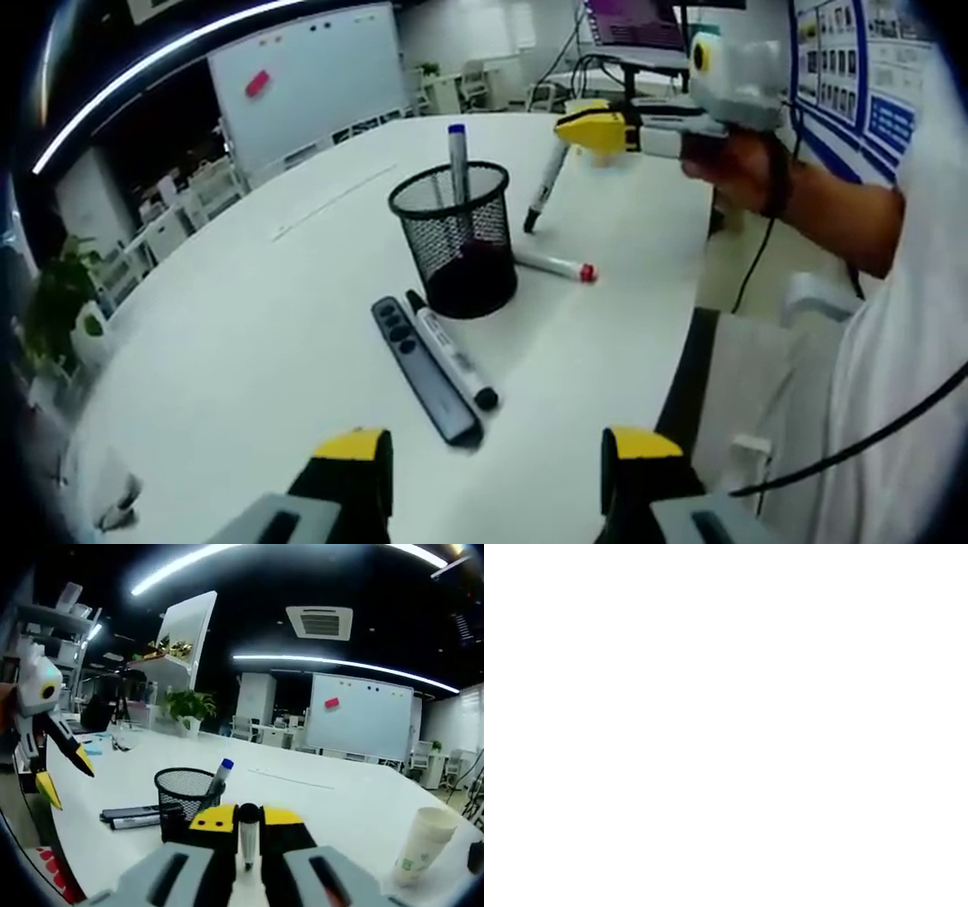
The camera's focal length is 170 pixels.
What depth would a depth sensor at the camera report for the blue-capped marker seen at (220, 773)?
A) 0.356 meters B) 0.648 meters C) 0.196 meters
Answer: C
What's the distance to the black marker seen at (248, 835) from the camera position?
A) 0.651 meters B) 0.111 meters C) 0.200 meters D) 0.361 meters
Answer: B
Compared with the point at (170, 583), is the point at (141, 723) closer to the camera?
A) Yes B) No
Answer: A
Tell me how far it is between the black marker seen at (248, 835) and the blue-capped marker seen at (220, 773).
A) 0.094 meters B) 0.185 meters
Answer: A
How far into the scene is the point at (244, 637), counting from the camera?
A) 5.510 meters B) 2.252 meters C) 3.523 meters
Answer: C
